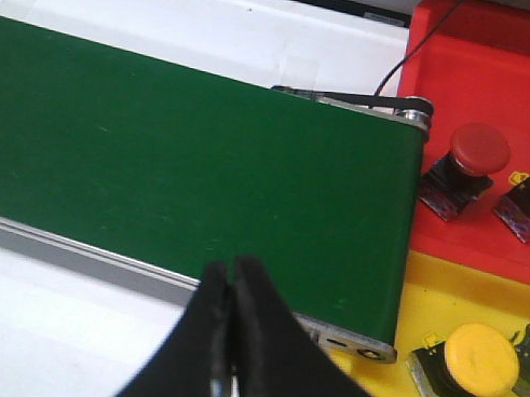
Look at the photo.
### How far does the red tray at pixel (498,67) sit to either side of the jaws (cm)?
right by 23.6

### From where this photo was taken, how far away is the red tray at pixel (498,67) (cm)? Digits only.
47.9

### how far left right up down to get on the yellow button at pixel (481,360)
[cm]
right by 12.9 and down by 12.7

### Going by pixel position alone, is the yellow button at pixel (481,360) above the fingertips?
no

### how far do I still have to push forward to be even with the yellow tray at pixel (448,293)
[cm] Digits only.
21.8

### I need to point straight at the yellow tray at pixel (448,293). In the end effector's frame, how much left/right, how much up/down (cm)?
right by 14.9 and down by 14.8

